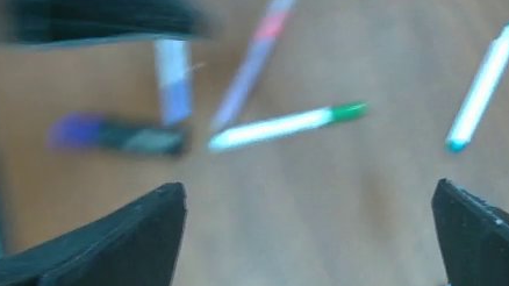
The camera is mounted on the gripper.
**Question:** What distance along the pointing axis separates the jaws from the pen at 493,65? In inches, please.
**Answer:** Around 7.4 in.

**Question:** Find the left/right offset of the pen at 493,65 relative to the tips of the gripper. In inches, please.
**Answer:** Right 5.6 in.

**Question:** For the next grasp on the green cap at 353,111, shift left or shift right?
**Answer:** Right.

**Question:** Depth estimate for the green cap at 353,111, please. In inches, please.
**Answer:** Around 14.2 in.

